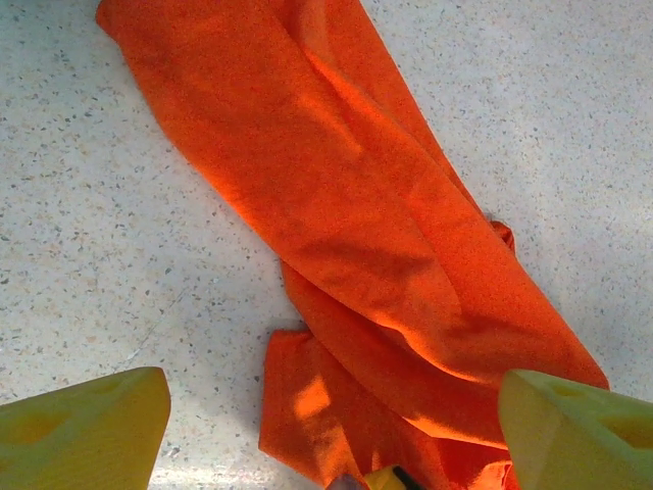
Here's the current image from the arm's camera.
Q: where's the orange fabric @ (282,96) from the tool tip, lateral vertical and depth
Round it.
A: Head 1 inch left, 2 inches up and 9 inches forward.
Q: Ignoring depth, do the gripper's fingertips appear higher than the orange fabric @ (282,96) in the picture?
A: No.
